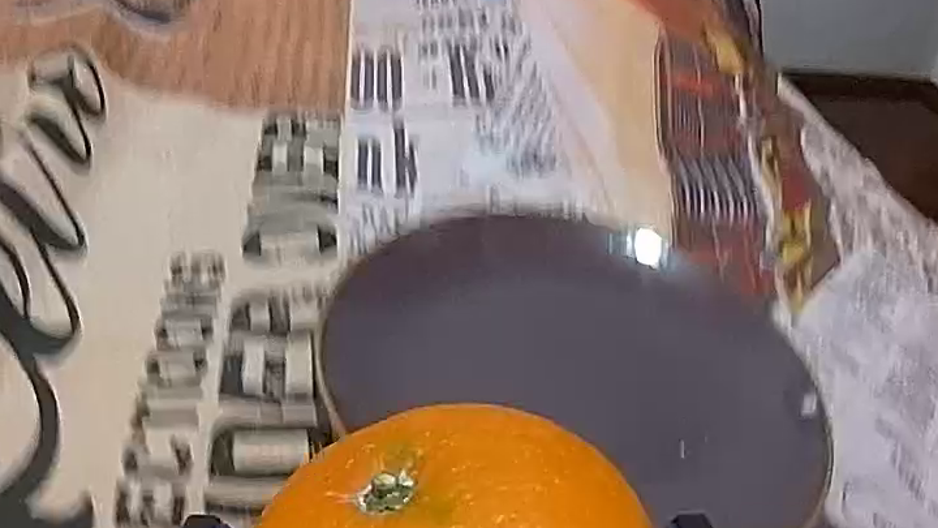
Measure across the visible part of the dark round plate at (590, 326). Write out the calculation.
True span ≈ 19.7 cm
Opposite edges: (345, 275), (830, 453)
Span in pixels = √((830 - 345)² + (453 - 275)²) = 517 px
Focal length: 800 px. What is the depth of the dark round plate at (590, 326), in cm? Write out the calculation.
Depth = focal length × true span / span in pixels = 800 × 19.7 / 517 = 30.5 cm
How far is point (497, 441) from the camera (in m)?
0.11
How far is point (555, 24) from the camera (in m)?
0.49
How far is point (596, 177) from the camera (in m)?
0.40
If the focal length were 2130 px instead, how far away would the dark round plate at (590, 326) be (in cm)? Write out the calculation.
Depth = focal length × true span / span in pixels = 2130 × 19.7 / 517 = 81.2 cm
